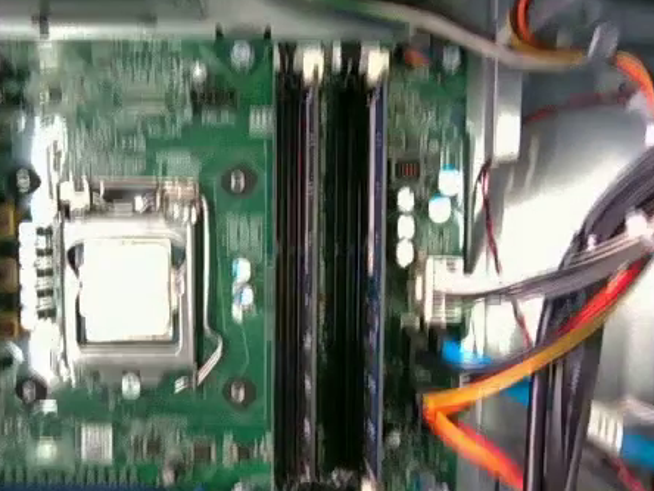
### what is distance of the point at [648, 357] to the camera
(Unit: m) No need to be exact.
Somewhere near 0.24 m.

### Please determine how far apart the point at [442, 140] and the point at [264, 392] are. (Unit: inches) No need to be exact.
Just about 4 in.

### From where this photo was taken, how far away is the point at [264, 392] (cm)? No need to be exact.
About 21 cm.

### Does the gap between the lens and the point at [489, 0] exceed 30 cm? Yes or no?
No.

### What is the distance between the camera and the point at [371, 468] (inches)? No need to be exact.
The depth is 8 in.

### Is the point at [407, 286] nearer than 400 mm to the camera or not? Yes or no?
Yes.

